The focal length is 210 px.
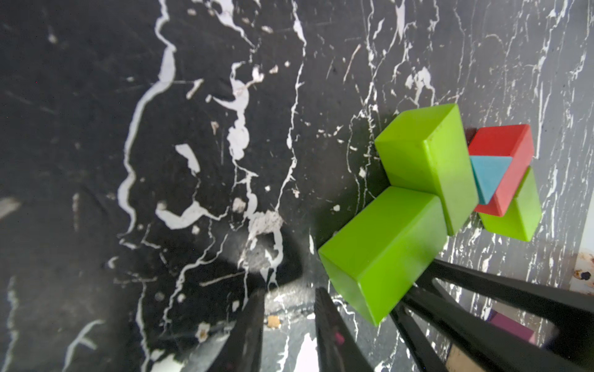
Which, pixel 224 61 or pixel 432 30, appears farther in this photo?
pixel 432 30

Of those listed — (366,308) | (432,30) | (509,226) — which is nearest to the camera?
(366,308)

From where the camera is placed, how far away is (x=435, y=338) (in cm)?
17.9

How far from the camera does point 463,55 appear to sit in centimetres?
14.4

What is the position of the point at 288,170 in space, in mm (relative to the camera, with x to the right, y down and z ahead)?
(-1, -5, 95)

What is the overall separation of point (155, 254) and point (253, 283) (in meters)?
0.04

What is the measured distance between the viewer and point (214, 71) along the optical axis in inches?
3.00

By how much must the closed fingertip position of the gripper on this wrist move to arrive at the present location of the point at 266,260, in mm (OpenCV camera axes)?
(-11, -17, 0)

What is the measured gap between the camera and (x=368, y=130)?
11.3 cm

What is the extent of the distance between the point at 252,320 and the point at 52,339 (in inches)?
2.45

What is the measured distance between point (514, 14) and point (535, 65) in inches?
2.58

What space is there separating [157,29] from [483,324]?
150mm

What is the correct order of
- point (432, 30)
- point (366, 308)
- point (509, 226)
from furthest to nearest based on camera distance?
1. point (509, 226)
2. point (432, 30)
3. point (366, 308)

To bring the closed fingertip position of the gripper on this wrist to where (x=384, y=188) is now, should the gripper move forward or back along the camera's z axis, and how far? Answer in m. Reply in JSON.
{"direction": "forward", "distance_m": 0.030}

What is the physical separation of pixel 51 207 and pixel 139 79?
0.04 meters

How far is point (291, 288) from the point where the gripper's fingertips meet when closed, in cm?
0.9

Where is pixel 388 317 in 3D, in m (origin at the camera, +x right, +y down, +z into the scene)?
(0.068, 0.087, 0.144)

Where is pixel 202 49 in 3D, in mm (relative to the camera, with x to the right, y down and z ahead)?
(-31, -44, 73)

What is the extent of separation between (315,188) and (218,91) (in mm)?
58

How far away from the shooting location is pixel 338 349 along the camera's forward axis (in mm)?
64

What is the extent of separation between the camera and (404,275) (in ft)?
0.31

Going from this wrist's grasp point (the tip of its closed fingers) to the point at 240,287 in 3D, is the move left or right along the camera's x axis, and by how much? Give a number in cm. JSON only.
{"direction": "left", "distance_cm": 2.2}

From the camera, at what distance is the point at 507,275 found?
0.24 metres

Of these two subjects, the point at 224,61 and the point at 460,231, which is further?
the point at 460,231

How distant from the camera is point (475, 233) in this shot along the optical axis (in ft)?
0.62

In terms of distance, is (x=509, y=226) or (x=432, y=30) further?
(x=509, y=226)

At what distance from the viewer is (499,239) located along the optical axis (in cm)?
21.3
